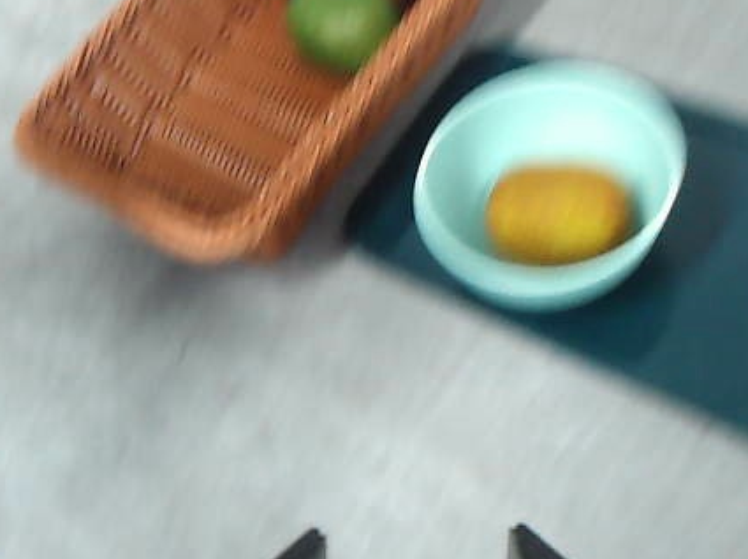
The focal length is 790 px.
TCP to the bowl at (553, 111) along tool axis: 323 millimeters
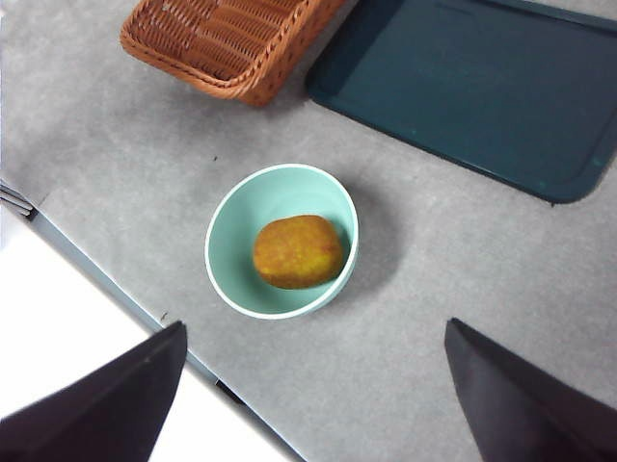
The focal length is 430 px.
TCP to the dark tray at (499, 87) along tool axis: 280 millimeters
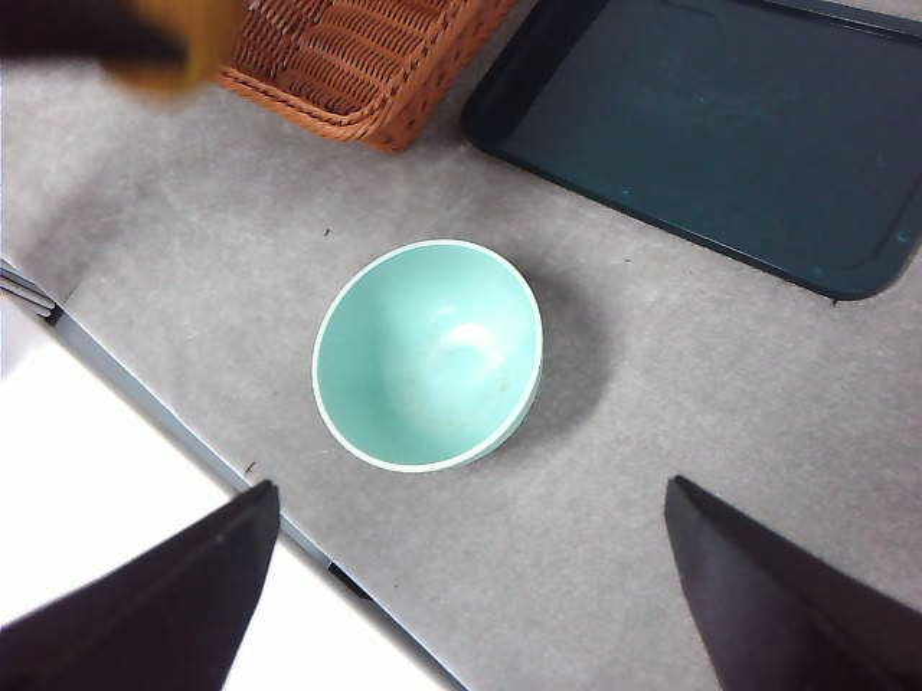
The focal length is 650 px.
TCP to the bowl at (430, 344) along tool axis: 246 millimeters
